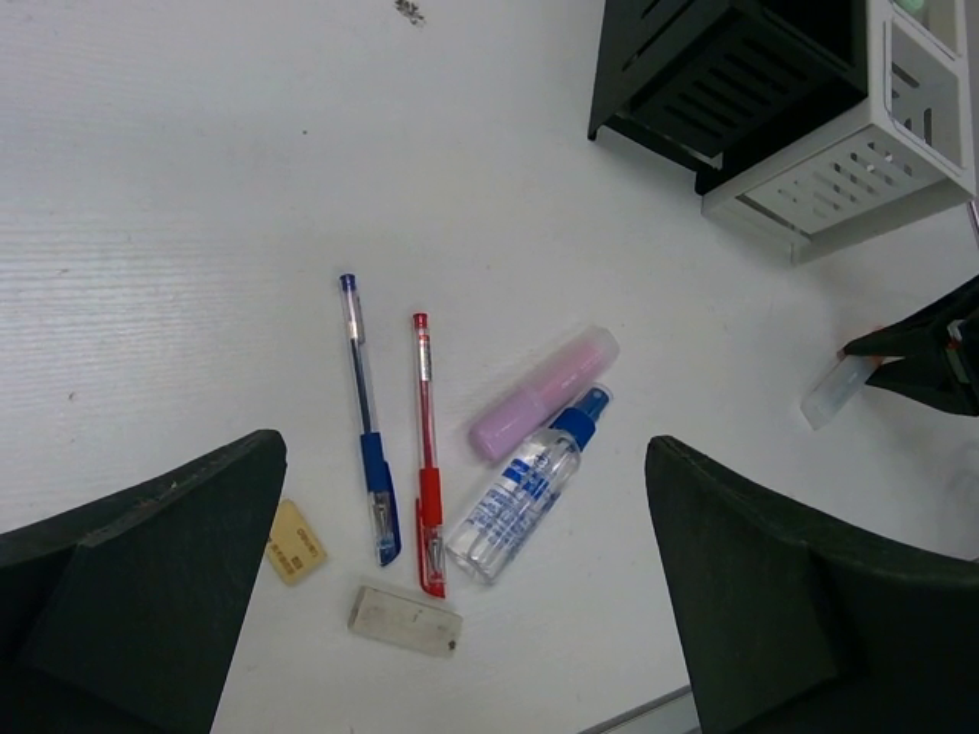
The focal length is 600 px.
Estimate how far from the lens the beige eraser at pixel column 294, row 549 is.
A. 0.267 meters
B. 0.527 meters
A.
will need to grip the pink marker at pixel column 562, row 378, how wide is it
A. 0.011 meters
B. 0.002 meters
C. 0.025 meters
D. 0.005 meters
C.
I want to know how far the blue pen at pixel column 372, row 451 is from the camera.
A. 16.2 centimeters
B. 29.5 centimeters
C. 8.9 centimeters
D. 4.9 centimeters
B.
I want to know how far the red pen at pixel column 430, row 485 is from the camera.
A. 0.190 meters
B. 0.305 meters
B.
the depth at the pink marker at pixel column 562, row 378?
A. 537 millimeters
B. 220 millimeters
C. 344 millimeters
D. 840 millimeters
C.
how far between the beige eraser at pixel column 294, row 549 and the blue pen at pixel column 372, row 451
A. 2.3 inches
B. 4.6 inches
A.
